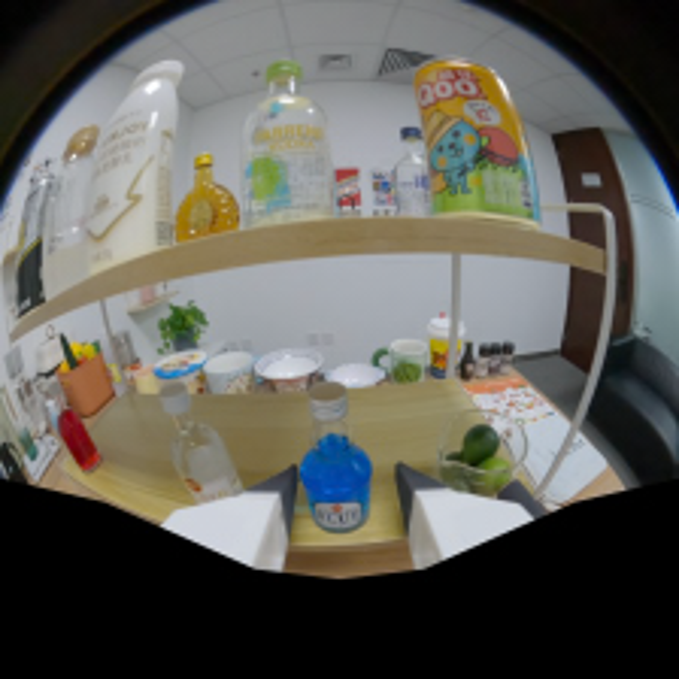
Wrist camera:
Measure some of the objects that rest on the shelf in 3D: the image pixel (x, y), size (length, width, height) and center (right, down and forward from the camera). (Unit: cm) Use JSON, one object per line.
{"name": "blue liquid bottle", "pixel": [334, 474], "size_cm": [3.5, 2.7, 9.8], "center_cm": [-0.1, 7.4, 12.7]}

